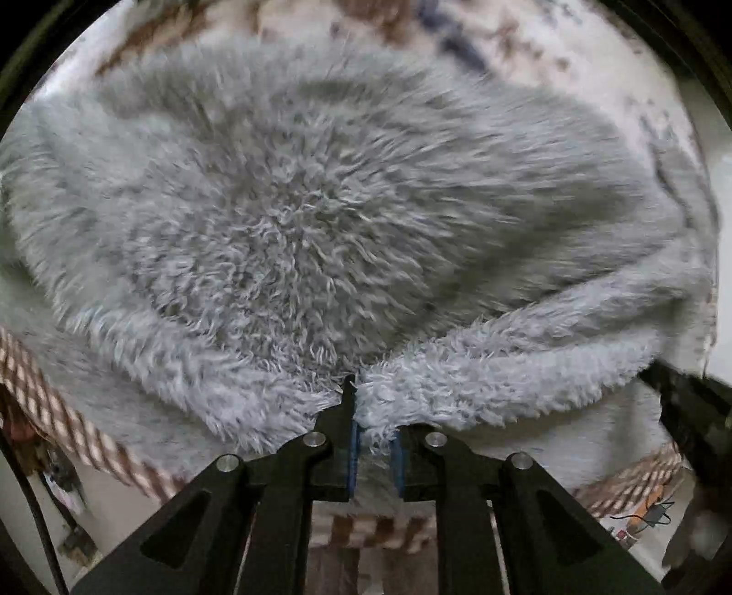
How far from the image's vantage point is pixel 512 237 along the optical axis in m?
0.09

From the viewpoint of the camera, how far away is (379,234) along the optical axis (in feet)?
0.32

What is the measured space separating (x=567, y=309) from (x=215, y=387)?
141 millimetres

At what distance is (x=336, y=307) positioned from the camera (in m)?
0.11

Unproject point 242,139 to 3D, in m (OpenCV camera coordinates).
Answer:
(-0.053, -0.073, 0.093)

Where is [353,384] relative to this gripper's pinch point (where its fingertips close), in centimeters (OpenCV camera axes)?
(-0.5, -0.8, -2.9)

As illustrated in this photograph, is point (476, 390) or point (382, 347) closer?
point (476, 390)

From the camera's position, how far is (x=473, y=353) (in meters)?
0.10

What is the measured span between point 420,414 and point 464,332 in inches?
1.36

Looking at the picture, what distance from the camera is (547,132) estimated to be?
0.250 ft

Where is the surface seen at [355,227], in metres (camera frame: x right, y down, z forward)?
(-0.004, -0.031, 0.098)

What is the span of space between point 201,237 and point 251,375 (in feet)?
0.20

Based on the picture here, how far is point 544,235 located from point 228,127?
13.9 cm

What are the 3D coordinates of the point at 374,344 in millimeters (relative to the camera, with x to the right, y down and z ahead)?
(3, 13, 109)

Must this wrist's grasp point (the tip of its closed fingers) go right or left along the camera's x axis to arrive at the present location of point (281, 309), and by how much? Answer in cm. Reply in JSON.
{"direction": "left", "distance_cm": 3.4}

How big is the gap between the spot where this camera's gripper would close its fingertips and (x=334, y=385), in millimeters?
25

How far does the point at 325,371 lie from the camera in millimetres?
110

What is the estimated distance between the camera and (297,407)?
10.0 cm

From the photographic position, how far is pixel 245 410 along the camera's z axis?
0.324ft

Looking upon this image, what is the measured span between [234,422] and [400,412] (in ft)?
0.22

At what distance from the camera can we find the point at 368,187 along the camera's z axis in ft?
0.31

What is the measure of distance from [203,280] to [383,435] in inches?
3.65
